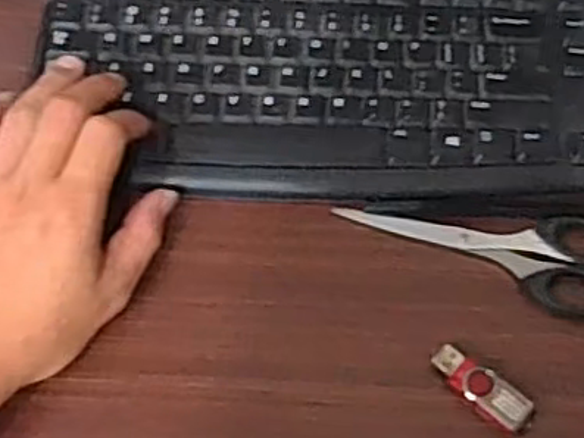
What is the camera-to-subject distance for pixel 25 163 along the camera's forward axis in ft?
1.413

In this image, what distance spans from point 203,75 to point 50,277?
0.147 m

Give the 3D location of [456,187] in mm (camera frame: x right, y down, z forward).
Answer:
(89, -17, 469)

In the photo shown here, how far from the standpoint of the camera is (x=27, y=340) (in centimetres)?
41.4

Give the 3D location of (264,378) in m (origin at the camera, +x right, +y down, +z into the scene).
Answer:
(-0.013, 0.078, 0.438)

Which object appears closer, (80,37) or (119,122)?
(119,122)

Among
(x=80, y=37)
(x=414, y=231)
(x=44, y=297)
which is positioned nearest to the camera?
(x=44, y=297)

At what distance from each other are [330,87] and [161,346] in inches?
6.54

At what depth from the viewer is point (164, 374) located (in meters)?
0.440

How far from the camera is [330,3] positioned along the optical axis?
51.6 centimetres

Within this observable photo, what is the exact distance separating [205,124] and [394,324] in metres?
0.152

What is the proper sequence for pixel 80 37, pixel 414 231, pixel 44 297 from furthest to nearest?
pixel 80 37 → pixel 414 231 → pixel 44 297

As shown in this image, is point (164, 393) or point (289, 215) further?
point (289, 215)

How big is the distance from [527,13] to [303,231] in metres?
0.186

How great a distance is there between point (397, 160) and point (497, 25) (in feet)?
0.347

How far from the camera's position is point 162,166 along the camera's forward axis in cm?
48.7

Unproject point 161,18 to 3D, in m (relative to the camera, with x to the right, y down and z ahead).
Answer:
(-0.073, -0.115, 0.516)

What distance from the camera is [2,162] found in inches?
17.17

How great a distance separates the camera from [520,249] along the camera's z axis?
18.00 inches

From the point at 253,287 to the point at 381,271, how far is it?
6.7 cm

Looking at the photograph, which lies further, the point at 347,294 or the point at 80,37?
the point at 80,37

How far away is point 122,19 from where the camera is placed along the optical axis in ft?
1.695

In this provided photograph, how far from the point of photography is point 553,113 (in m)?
0.476
